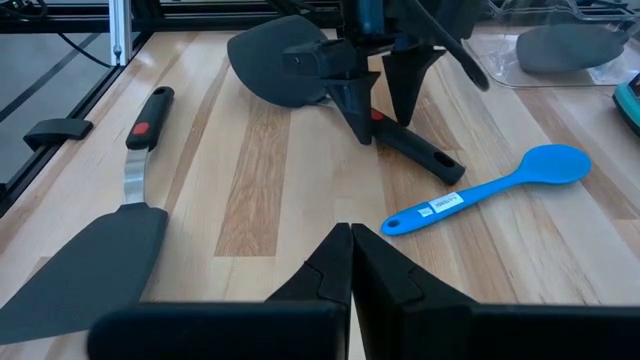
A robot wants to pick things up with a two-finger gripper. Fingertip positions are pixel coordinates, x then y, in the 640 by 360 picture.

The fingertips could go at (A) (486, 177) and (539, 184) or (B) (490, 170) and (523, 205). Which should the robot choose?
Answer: B

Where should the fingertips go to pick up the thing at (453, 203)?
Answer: [[477, 179], [502, 209]]

